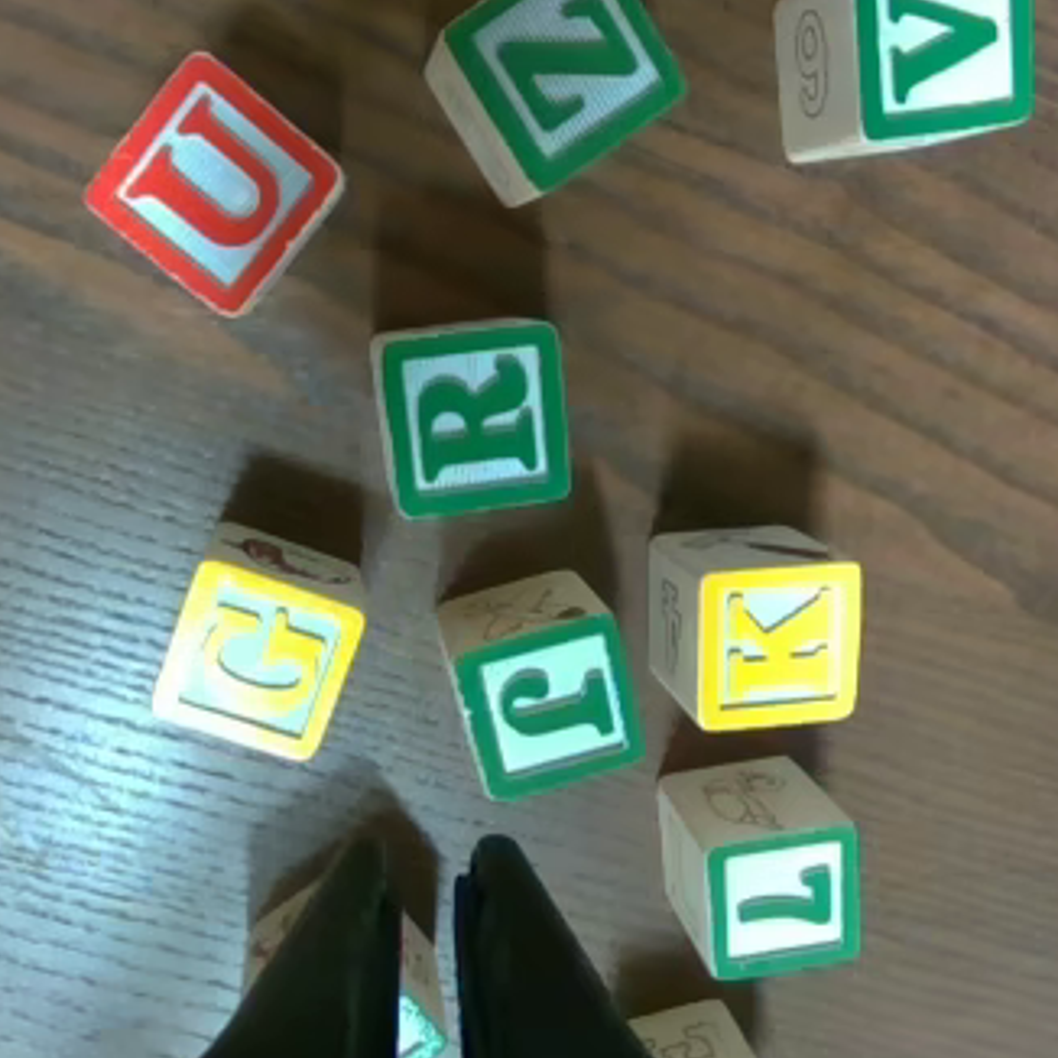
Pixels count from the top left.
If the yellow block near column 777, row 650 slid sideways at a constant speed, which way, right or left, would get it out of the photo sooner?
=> right
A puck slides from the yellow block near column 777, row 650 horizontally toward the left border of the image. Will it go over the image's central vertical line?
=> yes
